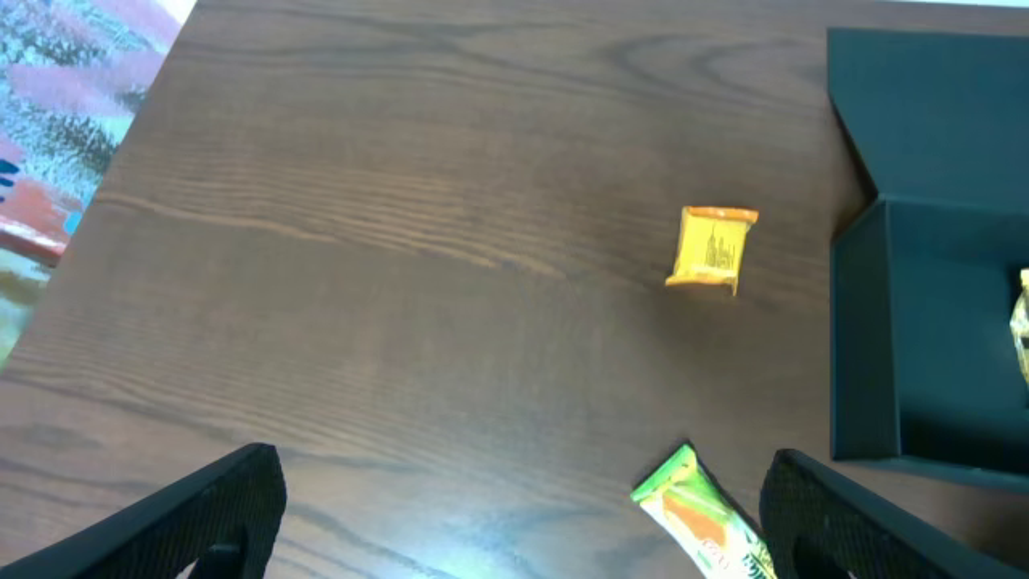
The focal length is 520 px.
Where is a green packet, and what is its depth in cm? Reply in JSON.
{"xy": [677, 496], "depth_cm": 37.5}
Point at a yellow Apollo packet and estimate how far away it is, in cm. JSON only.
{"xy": [716, 225], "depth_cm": 43.7}
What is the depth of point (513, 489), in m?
0.407
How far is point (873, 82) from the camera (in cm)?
49.1
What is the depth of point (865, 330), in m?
0.371
